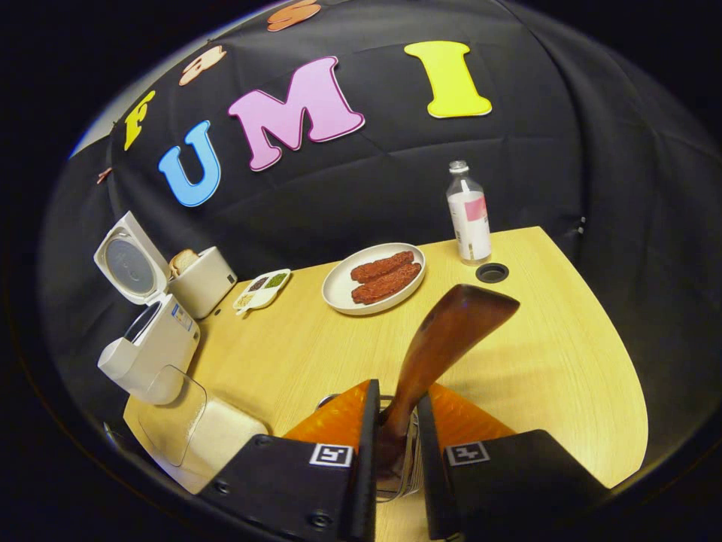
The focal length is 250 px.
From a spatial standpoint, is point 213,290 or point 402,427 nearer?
point 402,427

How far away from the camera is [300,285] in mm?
559

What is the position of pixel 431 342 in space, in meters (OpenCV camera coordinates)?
(0.027, 0.032, 0.088)

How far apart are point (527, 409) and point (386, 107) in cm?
64.8

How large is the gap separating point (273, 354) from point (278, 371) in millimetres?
47

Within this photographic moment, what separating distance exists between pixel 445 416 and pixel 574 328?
9.00 inches

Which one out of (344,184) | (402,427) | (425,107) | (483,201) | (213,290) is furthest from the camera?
(213,290)

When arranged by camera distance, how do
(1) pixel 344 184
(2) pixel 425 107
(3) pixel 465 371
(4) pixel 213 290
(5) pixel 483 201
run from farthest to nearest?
(4) pixel 213 290
(1) pixel 344 184
(2) pixel 425 107
(5) pixel 483 201
(3) pixel 465 371

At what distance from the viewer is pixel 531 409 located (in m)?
0.144

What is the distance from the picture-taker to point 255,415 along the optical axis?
264 millimetres

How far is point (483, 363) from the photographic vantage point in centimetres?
21.6

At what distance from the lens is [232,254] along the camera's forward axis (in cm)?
79.1

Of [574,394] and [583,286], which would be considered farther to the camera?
[583,286]

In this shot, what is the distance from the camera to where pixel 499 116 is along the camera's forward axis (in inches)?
14.89

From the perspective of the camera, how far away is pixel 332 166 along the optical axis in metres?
0.548

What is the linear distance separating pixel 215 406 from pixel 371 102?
2.436 feet

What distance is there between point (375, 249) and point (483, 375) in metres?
0.353

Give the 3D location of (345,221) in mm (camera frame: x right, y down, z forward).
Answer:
(-43, -149, 634)

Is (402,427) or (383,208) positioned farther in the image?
(383,208)

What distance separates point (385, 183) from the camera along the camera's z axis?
54.9 centimetres

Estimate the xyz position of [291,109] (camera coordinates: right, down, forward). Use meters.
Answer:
(-0.198, -0.461, 0.462)

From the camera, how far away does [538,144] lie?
392 mm

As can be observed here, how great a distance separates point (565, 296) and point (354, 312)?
31.2 cm
